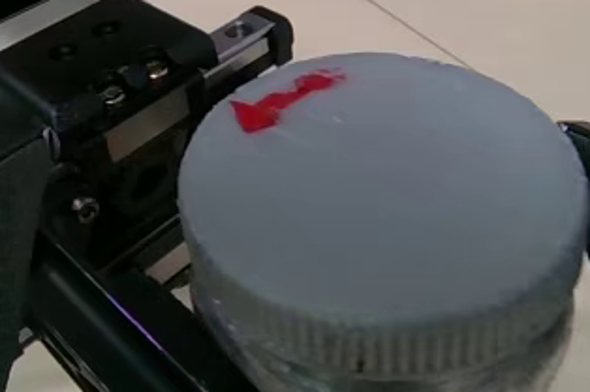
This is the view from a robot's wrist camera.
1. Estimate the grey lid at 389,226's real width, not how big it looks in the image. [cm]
4.6
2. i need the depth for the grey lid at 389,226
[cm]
8.1
